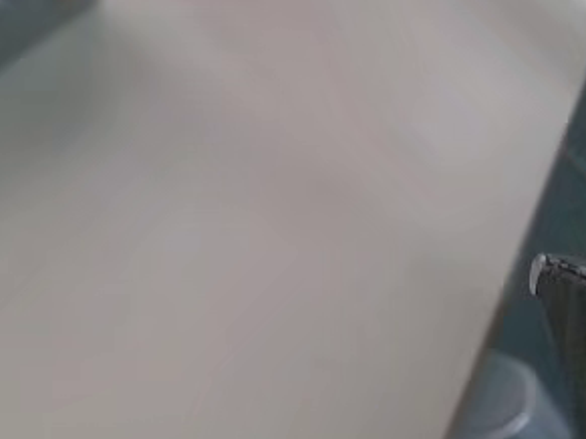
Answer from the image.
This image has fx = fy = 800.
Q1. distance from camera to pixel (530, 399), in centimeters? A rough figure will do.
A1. 41 cm

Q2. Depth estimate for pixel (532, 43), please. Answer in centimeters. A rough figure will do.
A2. 38 cm

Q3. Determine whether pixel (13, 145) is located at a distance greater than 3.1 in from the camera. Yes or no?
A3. yes

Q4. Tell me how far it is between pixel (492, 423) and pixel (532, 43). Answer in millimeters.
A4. 186 mm

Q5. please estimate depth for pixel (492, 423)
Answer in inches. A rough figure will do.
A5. 16 in

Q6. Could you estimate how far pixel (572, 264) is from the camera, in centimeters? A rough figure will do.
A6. 10 cm

